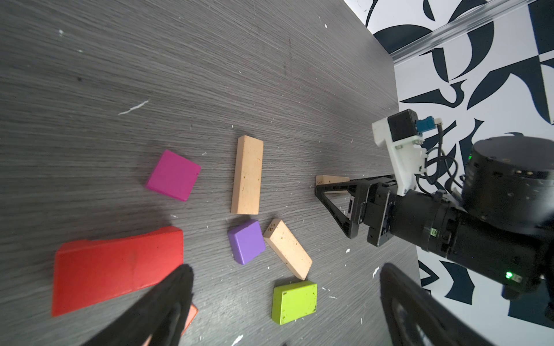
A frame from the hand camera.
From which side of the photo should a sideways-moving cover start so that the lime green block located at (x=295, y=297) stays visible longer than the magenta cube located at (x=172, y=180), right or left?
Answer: Left
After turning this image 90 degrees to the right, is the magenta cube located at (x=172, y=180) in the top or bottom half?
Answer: Top
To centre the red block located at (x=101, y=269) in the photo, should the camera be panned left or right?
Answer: Left
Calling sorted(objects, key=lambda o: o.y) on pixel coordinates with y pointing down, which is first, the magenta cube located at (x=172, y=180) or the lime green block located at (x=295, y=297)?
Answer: The magenta cube
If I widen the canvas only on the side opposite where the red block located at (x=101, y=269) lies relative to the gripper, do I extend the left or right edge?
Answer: Right
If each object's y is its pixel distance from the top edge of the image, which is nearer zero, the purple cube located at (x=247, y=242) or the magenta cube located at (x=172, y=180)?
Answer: The magenta cube
